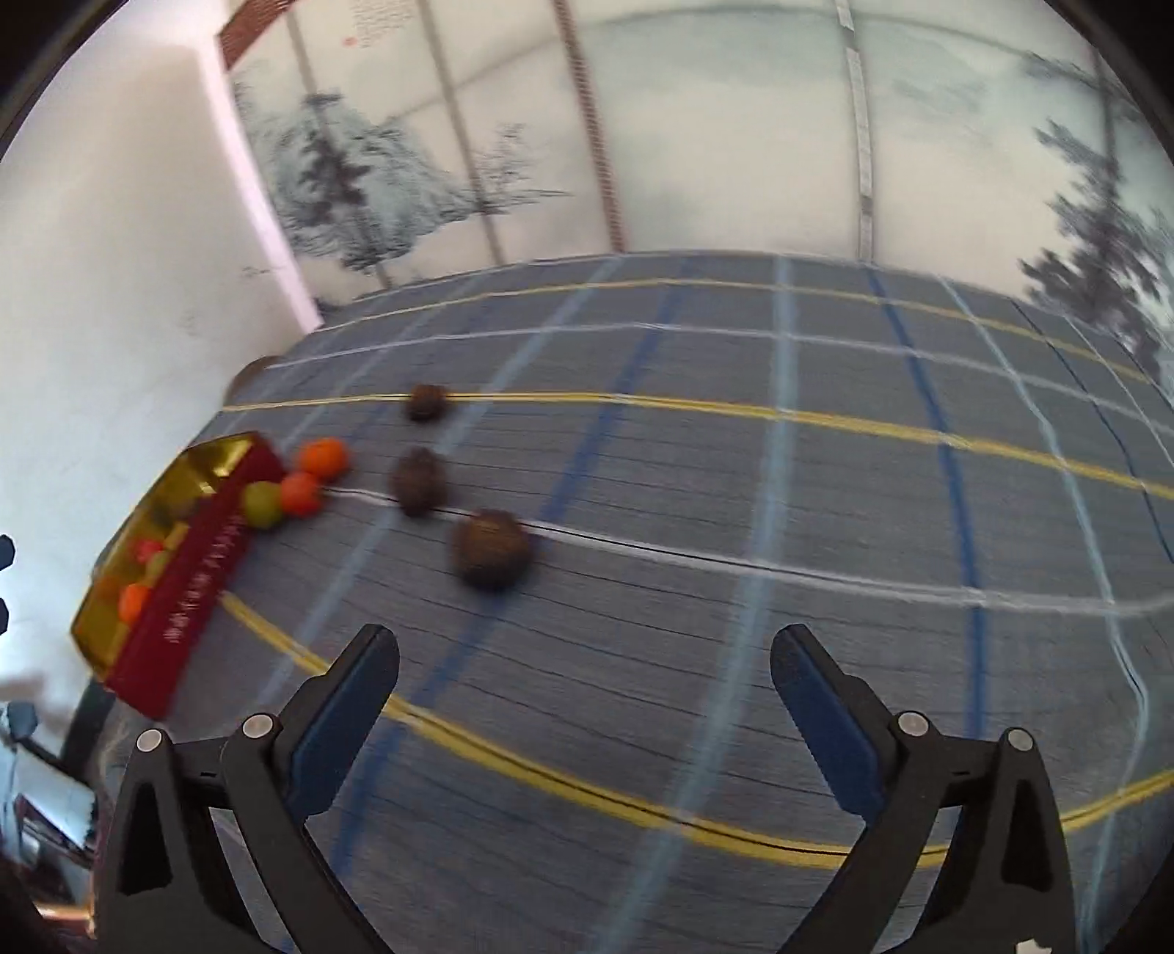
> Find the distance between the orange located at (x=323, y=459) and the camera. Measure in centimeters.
27.8 cm
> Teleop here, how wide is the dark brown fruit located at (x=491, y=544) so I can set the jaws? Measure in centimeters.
3.7 cm
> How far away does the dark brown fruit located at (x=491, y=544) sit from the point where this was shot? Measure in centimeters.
19.2 cm
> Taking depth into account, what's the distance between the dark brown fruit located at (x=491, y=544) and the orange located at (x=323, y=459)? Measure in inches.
6.8 in
